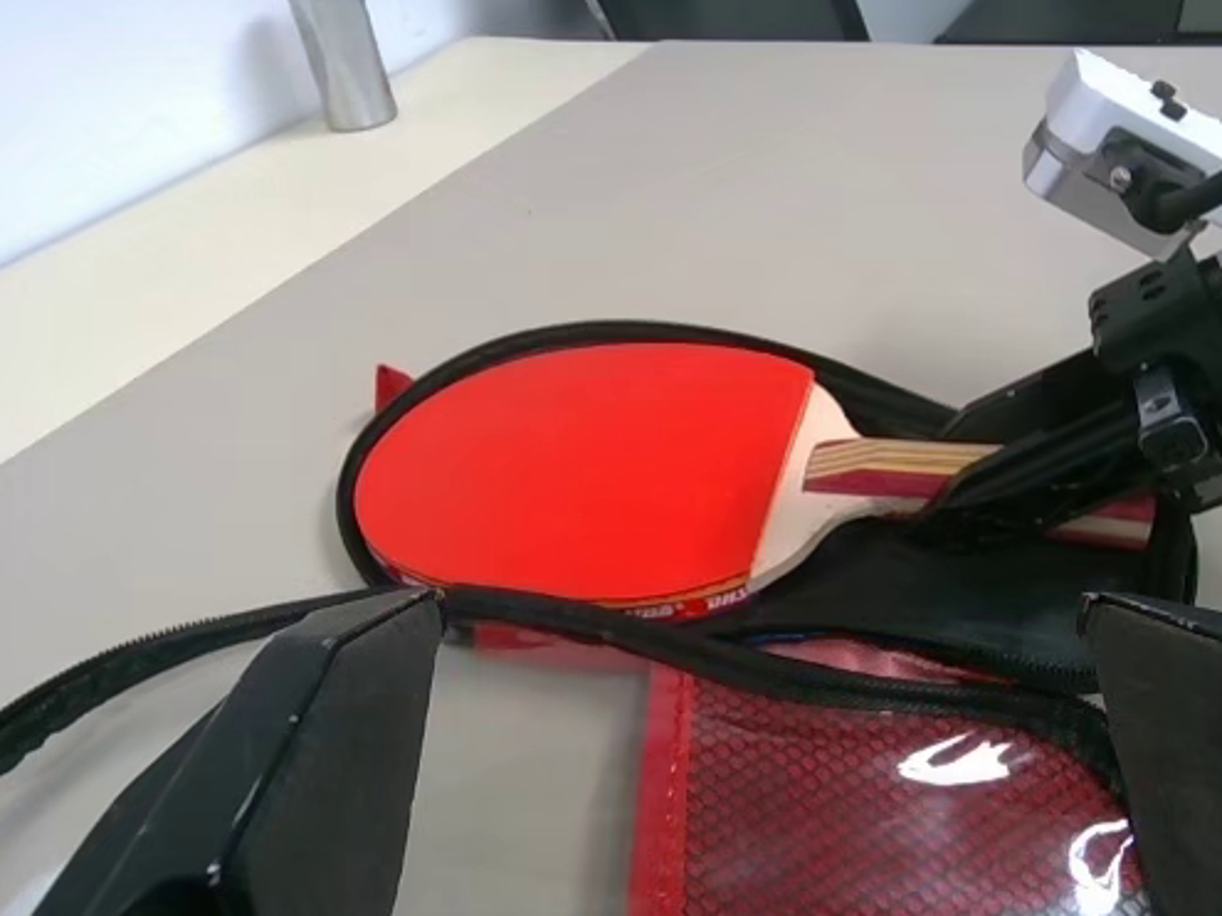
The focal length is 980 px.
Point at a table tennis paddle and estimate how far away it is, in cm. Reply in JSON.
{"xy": [655, 480], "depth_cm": 30.8}
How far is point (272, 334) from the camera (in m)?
0.44
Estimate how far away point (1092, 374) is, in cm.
25.5
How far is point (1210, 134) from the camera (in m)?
0.20
